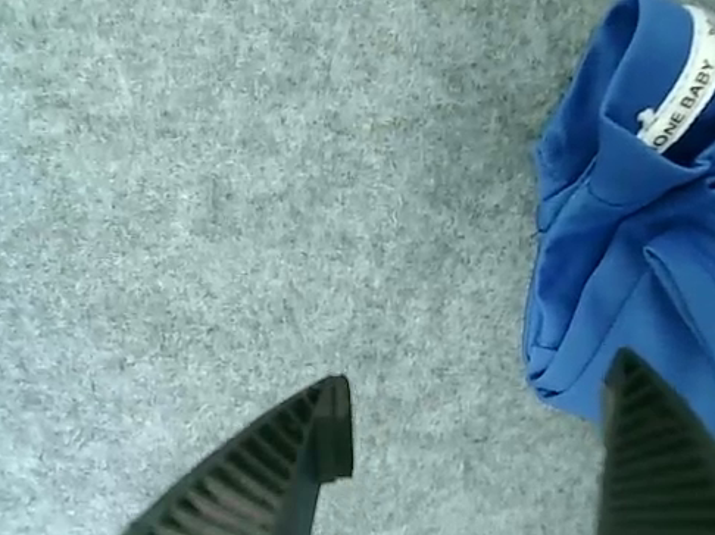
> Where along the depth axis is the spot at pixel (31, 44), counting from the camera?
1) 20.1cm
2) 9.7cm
1
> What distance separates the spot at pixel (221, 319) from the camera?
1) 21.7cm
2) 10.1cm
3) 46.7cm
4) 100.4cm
1
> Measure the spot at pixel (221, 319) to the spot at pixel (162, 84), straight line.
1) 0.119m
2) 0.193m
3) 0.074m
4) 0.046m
3
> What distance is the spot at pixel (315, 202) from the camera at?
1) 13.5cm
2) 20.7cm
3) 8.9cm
2
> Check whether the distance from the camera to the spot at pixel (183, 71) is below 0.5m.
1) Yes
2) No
1
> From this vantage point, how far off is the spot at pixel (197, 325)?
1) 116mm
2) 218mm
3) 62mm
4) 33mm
2
